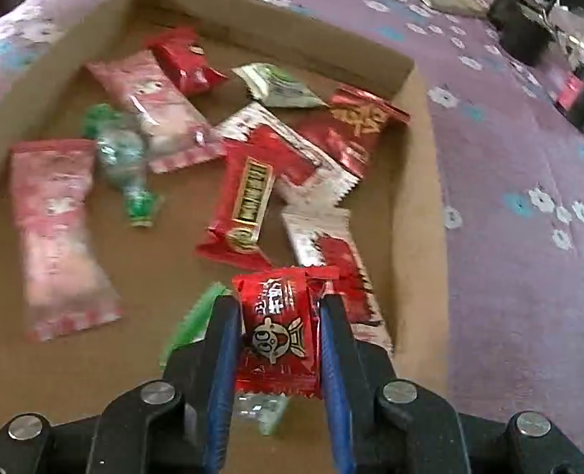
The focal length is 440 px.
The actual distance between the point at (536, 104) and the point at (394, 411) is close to 40 centimetres.
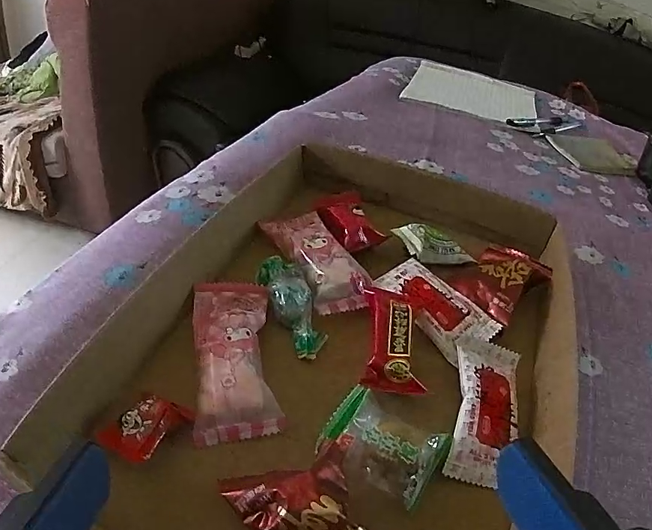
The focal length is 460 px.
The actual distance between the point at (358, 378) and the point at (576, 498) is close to 15 centimetres.
